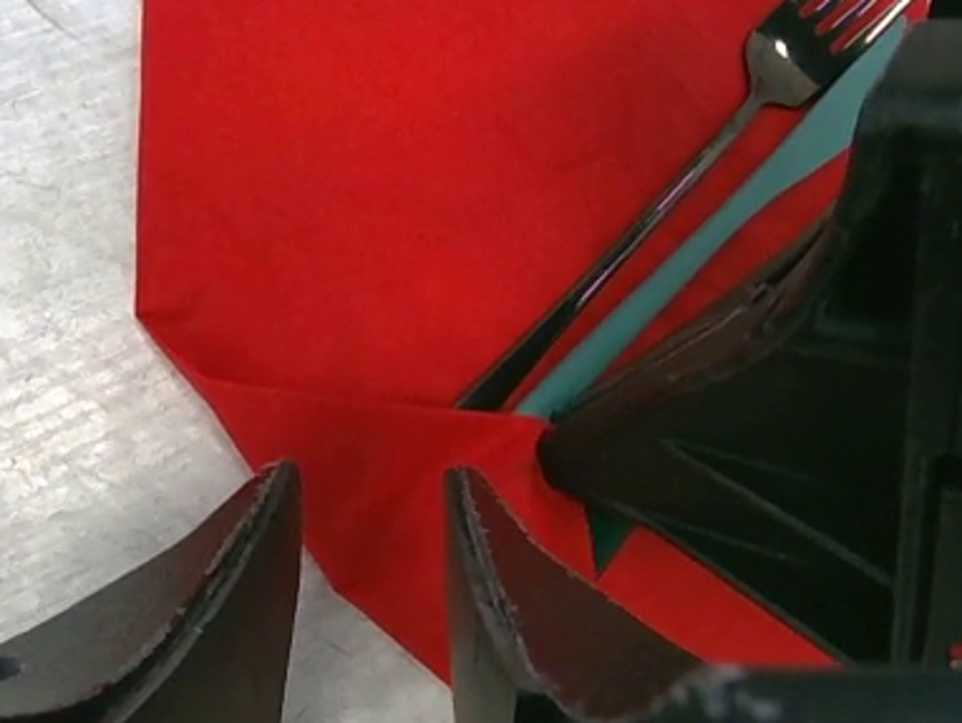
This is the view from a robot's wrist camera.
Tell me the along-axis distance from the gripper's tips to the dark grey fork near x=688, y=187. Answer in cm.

about 10.1 cm

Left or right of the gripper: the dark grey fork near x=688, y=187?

right

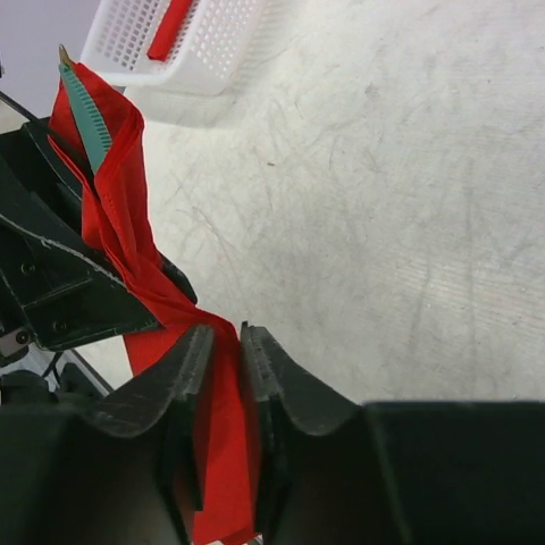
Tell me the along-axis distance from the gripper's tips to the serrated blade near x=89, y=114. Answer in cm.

about 4.8 cm

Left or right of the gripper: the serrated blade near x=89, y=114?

left

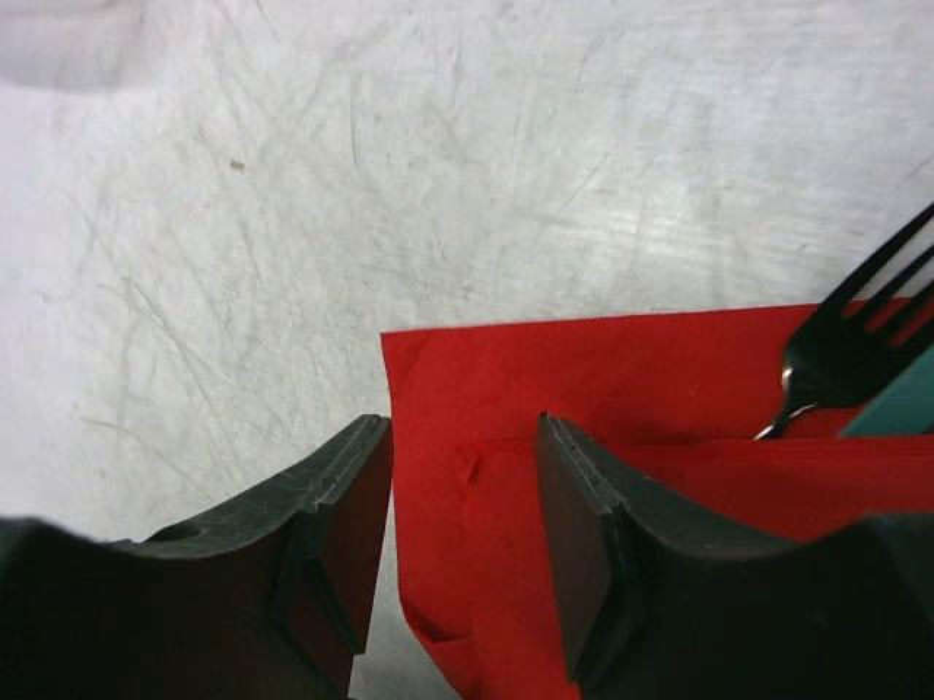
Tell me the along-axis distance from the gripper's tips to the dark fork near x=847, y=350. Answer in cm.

about 0.9 cm

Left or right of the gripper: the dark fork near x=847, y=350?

right

